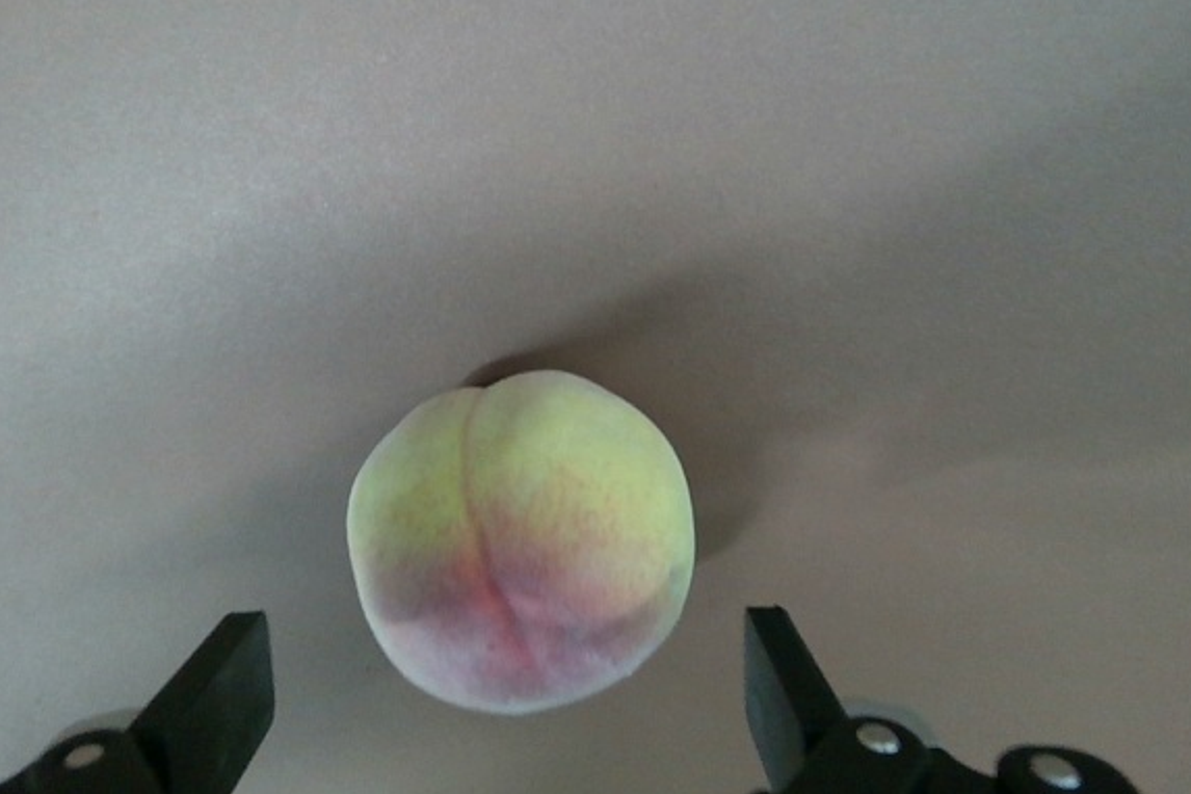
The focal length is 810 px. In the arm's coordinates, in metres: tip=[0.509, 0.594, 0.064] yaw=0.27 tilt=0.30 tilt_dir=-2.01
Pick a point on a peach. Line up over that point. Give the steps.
Peach: pixel (522, 535)
Spot straight below the gripper: (509, 624)
Error right in the image: about 0.002 m
Error up in the image: about 0.020 m
Image right, in the arm's axes = (cos(yaw), sin(yaw)) = (cos(0.27), sin(0.27)) = (0.964, 0.267)
Image up, in the arm's axes = (-sin(yaw), cos(yaw)) = (-0.267, 0.964)
Move = error right * image right + error up * image up = 0.002 * (0.964, 0.267) + 0.020 * (-0.267, 0.964) = (-0.003, 0.020) m
New position = tip + move = (0.509, 0.594) + (-0.003, 0.020) = (0.506, 0.614) m
Length of the move = sqrt((-0.003)^2 + 0.020^2) = 0.02022 m
Lined up before the move (within 0.02 m)? 0.02022 >= 0.02, so no
